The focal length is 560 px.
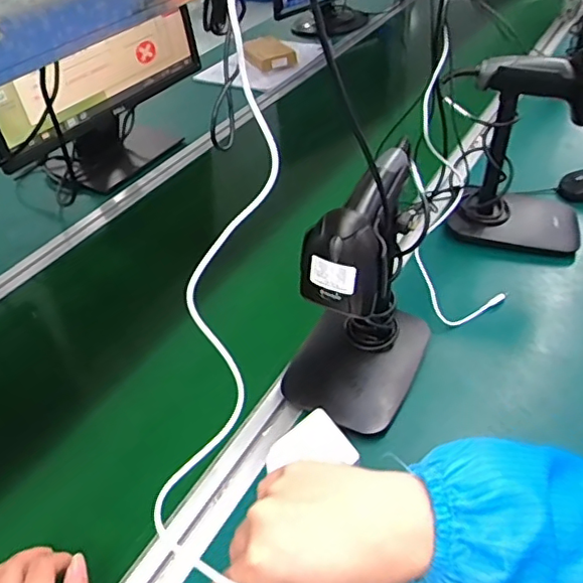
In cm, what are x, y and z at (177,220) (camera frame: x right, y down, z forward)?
(-19.5, -12.2, 94.1)

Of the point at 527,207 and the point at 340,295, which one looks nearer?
the point at 340,295

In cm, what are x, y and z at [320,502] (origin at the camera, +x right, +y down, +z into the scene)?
(1.7, 12.8, 35.3)

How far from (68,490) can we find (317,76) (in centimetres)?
103.8

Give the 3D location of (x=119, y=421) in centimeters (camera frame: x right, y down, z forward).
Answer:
(-31.1, 23.3, 100.5)

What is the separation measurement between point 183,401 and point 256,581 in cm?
69.4

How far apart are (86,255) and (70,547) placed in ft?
1.634

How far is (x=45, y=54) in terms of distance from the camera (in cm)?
42.2

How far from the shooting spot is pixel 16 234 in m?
0.848

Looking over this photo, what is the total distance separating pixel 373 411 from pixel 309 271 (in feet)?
0.595

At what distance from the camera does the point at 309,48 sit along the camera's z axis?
4.512 ft

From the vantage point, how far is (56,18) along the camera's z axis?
1.366ft

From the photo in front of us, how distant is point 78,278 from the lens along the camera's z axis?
96.5 centimetres

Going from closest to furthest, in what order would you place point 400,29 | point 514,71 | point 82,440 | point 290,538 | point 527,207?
point 290,538 → point 514,71 → point 527,207 → point 82,440 → point 400,29

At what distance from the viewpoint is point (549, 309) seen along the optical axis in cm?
69.9

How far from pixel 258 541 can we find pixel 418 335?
36.2 cm

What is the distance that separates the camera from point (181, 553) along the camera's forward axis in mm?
509

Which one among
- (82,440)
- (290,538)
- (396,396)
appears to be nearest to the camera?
(290,538)

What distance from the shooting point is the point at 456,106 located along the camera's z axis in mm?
700

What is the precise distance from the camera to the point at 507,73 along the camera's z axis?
2.225 ft

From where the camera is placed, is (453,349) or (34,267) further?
(34,267)

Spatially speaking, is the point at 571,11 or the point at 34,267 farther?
the point at 571,11

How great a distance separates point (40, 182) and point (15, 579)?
76.6 centimetres
